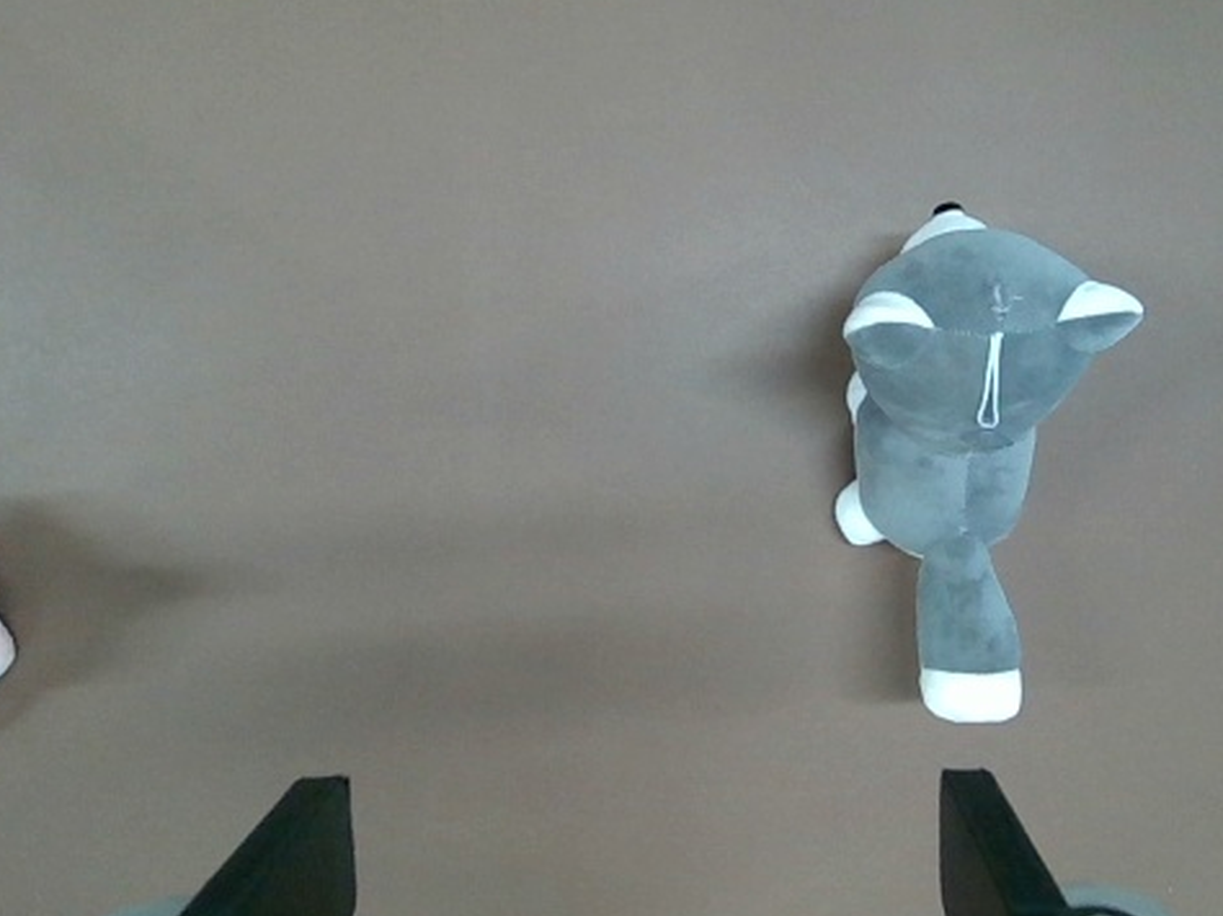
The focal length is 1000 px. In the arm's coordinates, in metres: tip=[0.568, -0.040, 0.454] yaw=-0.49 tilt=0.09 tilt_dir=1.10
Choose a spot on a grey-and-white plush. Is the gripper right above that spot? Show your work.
Grey-and-white plush: at (966, 437)
Spot straight below the gripper: (691, 499)
Gap right in the picture: about 0.139 m
Gap up in the picture: about 0.041 m
Picture right, in the arm's axes = (cos(yaw), sin(yaw)) = (cos(-0.49), sin(-0.49)) = (0.882, -0.471)
Picture up, in the arm's axes = (-sin(yaw), cos(yaw)) = (0.471, 0.882)
Move = gap right * picture right + gap up * picture up = 0.139 * (0.882, -0.471) + 0.041 * (0.471, 0.882) = (0.142, -0.029) m
Goal = tip + move = (0.568, -0.040) + (0.142, -0.029) = (0.710, -0.069) m
Distance to move = sqrt(0.142^2 + (-0.029)^2) = 0.145 m
Lined up (within 0.02 m)? 0.145 >= 0.02, so no
